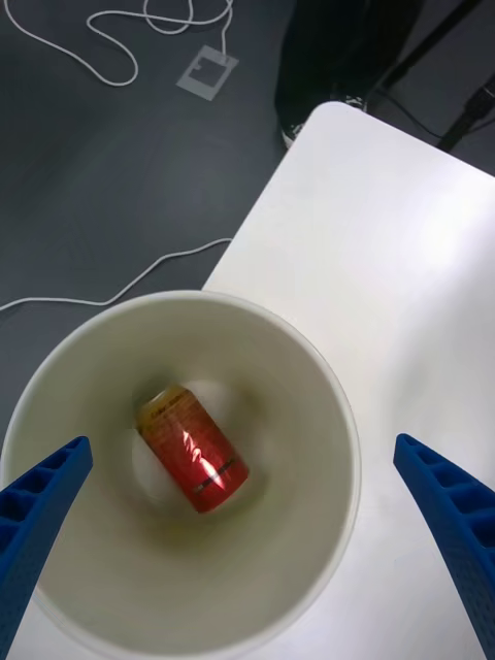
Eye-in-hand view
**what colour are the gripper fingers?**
The gripper fingers are blue.

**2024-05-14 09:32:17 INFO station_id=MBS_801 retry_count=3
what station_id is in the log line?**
MBS_801

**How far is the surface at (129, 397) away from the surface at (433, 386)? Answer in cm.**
About 36.2 centimeters apart.

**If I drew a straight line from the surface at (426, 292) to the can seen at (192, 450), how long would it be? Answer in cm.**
It comes to 36.6 centimeters.

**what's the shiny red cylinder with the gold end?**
It's a drink can.

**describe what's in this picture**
A red and gold can lies inside a round off-white bin next to a white table, with blue gripper fingers at the sides and white cables on a dark grey floor.

